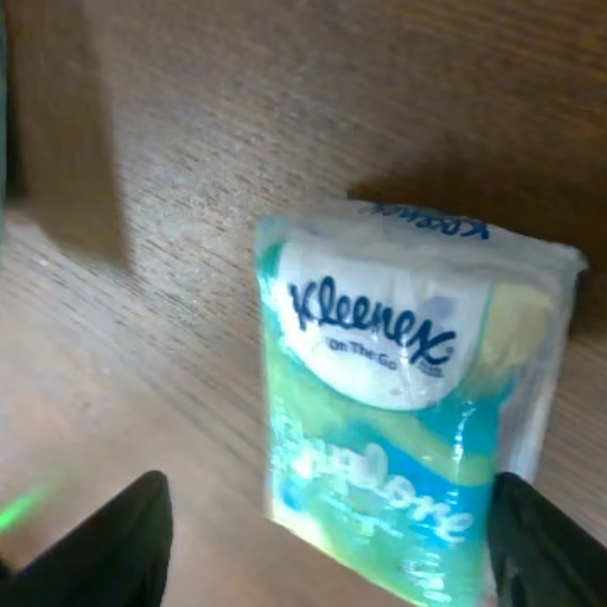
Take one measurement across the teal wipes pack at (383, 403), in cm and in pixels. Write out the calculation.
Physical size: about 6.8 cm
Edges: (346, 563), (429, 212)
Size in pixels = sqrt((429 - 346)^2 + (563 - 212)^2) = 361 px
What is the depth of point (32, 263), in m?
0.203
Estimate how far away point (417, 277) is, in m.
0.079
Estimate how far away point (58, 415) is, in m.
0.245
